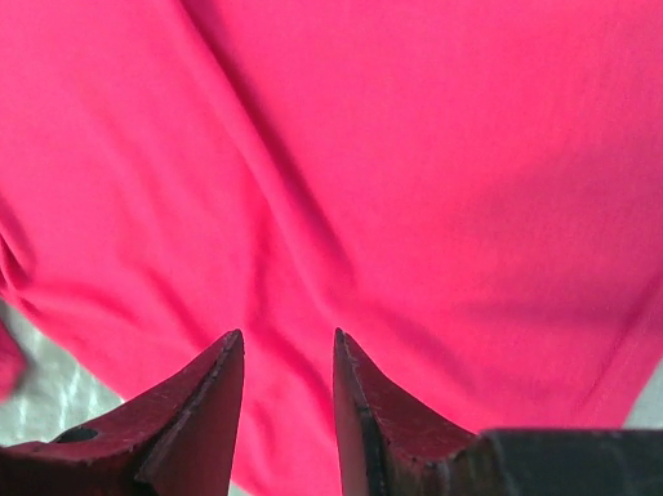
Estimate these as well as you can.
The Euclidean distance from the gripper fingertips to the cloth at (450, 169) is 10.6 cm.
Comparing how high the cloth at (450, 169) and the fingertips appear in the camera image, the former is higher.
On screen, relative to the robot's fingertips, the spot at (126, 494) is lower.
